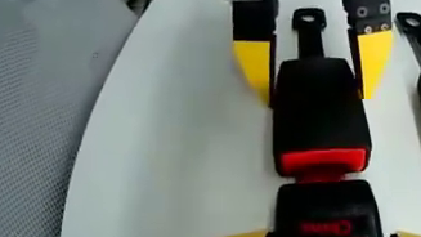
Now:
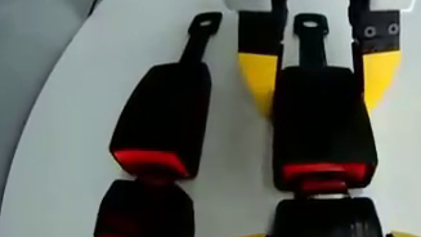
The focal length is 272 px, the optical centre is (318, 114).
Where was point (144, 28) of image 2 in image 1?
hidden
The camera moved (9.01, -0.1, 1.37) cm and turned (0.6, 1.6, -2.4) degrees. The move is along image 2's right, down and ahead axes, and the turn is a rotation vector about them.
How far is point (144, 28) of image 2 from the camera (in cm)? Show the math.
Match in image 1: hidden, so can't triangulate
Depth: about 21.7 cm
